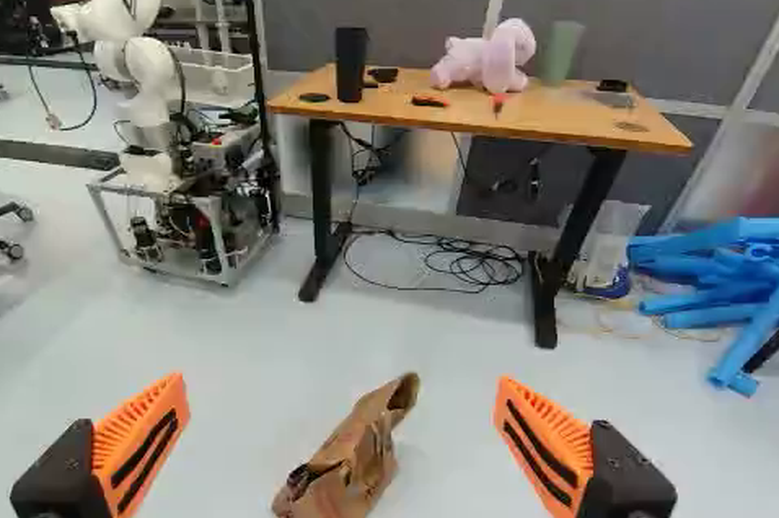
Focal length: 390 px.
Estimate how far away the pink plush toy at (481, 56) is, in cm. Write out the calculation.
Real size: about 26.0 cm
Edge pixels: (442, 56), (533, 56)
Size in the image = 533 - 442 = 91 px
Depth = focal length * real size / size in the image = 390 * 26.0 / 91 = 111.4 cm
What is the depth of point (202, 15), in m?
4.236
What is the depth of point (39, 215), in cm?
200.0
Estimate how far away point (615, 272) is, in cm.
137.4
